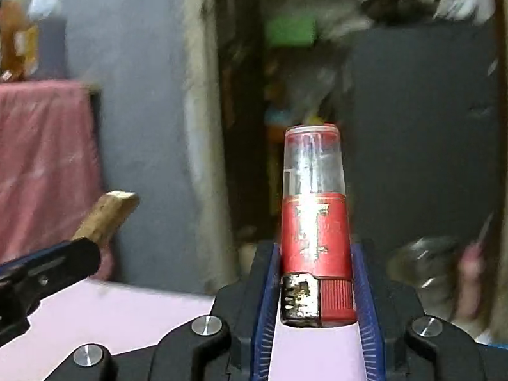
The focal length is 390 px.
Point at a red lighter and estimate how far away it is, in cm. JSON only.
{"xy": [316, 234], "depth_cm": 12.6}
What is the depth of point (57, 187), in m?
0.589
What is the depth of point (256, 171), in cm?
163.6
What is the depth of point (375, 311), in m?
0.087
